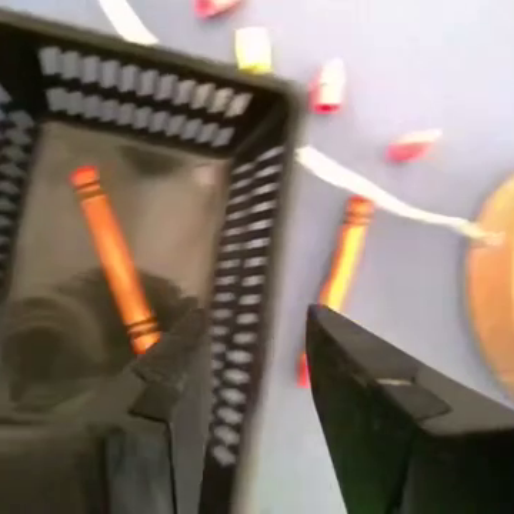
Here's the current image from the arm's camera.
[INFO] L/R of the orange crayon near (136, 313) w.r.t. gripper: left
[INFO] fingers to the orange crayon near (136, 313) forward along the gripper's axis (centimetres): 7.7
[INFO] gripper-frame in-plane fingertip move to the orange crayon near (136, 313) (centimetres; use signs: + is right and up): [-4.2, -3.5]
